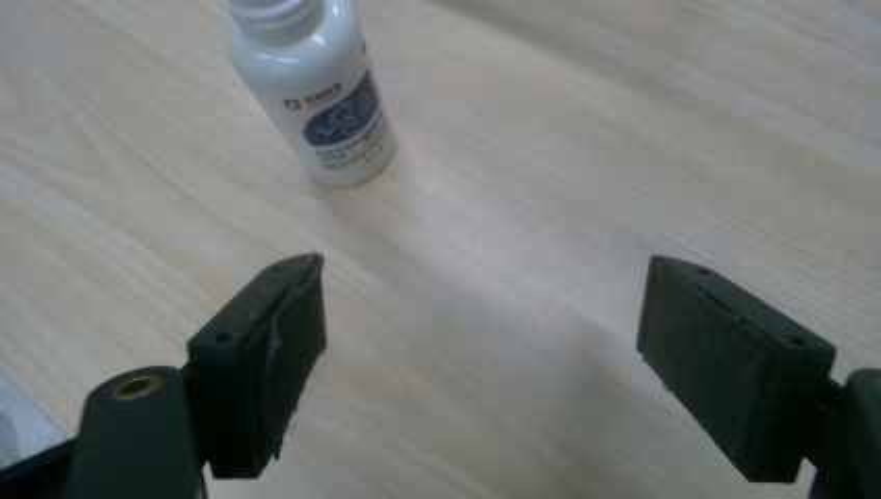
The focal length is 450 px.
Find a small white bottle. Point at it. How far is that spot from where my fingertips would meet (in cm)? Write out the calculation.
Where the fingertips would meet: pixel (475, 275), depth ≈ 11.2 cm
Small white bottle: pixel (298, 46), depth ≈ 9.4 cm
Ahead = object depth - fingertip depth = 9.4 - 11.2 = -1.8 cm
Right of the fingertips ≈ -3.8 cm
Down from the fingertips ≈ -4.9 cm
Straight-line distance = √(ahead² + right² + down²) = √((-1.8)² + (-3.8)² + (-4.9)²) = 6.5 cm
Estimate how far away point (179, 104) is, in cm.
16.0
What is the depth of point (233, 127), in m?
0.15
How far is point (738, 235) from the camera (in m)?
0.13
